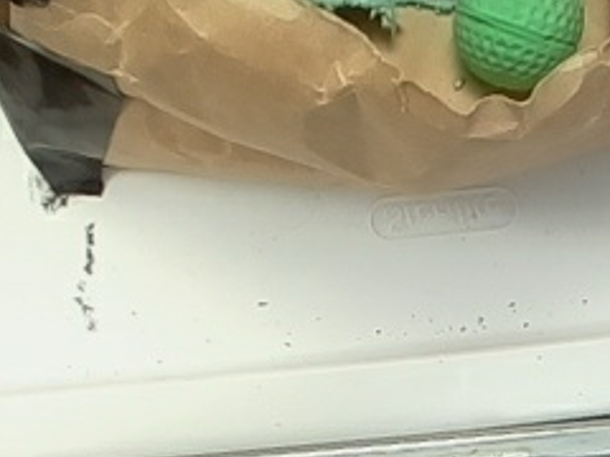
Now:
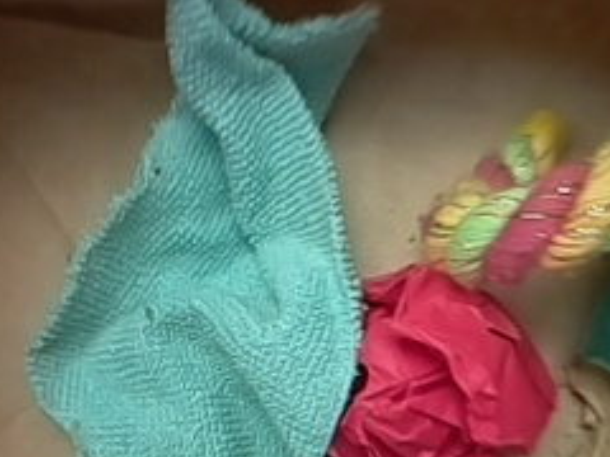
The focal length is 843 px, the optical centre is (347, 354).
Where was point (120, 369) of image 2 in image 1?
out of view
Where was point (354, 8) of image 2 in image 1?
out of view
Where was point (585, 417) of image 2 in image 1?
out of view
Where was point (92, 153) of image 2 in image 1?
out of view
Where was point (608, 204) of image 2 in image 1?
out of view
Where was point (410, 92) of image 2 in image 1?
out of view
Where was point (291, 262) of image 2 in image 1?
out of view
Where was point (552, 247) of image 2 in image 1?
out of view
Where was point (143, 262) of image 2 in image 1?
out of view
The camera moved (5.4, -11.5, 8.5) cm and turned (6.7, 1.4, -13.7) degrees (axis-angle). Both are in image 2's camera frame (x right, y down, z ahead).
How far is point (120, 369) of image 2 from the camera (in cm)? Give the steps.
Same point in image 1: out of view, so can't triangulate
Estimated depth ≈ 19.6 cm
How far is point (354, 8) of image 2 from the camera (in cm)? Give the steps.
Same point in image 1: out of view, so can't triangulate
Estimated depth ≈ 19.0 cm
